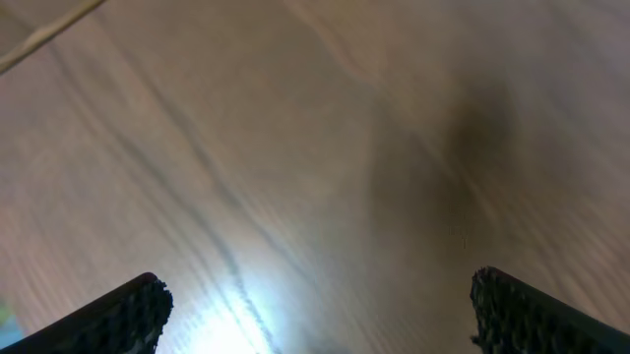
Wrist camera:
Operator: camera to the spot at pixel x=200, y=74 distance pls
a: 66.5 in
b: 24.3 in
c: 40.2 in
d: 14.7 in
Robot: d
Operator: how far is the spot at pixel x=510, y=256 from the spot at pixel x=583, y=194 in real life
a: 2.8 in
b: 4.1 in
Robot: b
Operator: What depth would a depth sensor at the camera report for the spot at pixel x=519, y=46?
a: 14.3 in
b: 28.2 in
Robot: a
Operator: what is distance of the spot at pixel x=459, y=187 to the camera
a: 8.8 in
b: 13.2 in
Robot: b
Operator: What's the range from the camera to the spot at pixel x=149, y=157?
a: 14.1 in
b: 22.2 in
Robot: a
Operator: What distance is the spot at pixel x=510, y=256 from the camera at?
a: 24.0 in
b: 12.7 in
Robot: b
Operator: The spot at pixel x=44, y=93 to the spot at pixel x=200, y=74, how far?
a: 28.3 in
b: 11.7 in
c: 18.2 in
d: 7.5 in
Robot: d
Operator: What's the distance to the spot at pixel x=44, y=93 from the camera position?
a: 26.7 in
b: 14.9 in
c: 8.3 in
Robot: b
